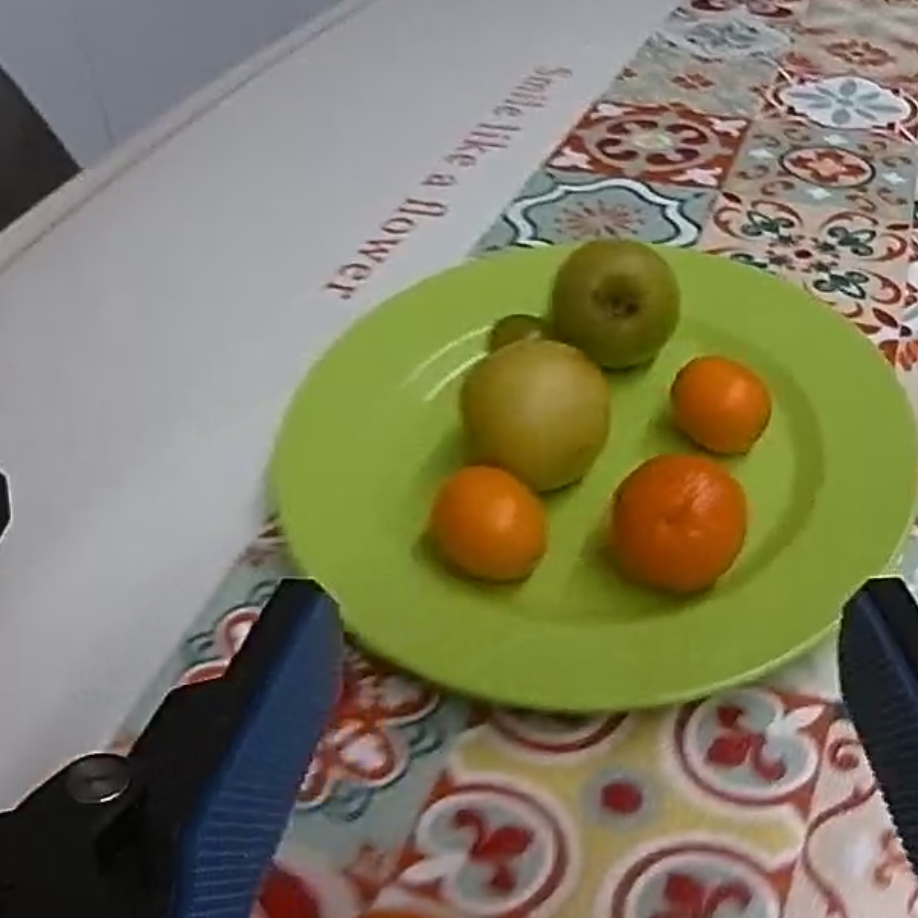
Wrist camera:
farther target (the orange at pixel <673, 511>, the green plate at pixel <368, 435>) = The green plate.
the orange at pixel <673, 511> span across = 0.039m.
measured distance the green plate at pixel <368, 435> to the orange at pixel <673, 511> = 0.122m.
